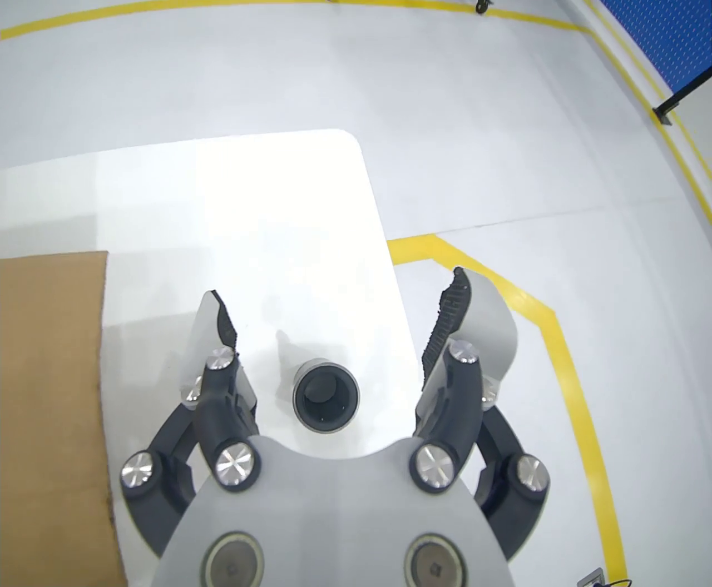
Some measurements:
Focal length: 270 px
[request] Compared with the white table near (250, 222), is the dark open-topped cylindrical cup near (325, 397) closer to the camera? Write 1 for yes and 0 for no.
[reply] 1
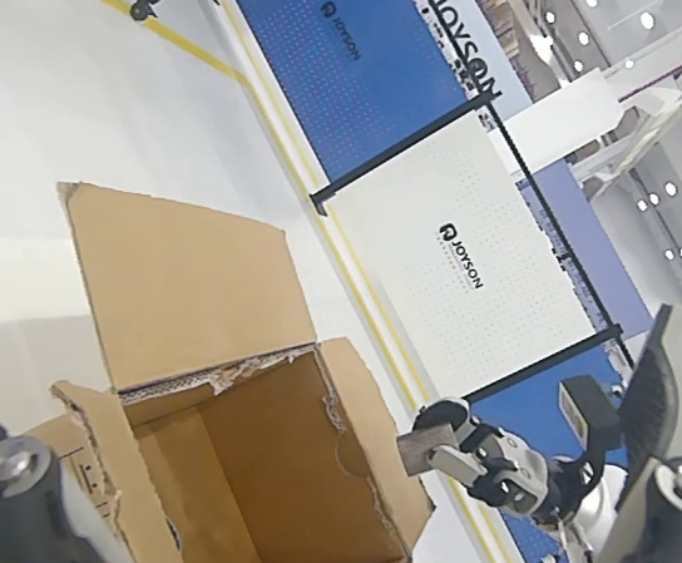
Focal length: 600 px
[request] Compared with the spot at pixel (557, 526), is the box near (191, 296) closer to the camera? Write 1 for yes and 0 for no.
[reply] 1
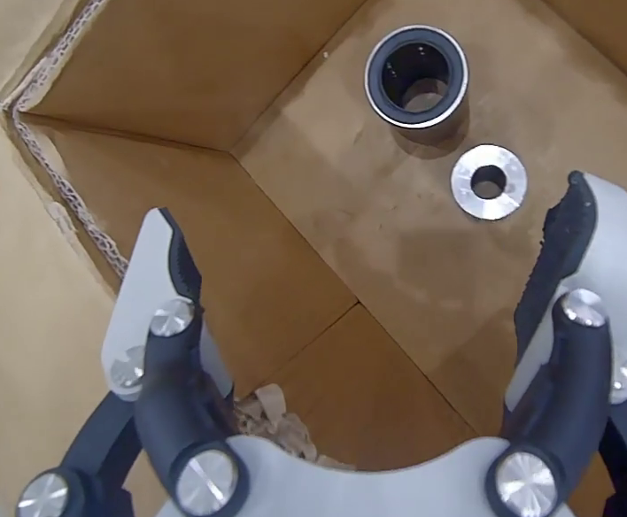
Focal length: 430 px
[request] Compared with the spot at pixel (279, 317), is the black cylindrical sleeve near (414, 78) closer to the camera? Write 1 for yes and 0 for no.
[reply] 0
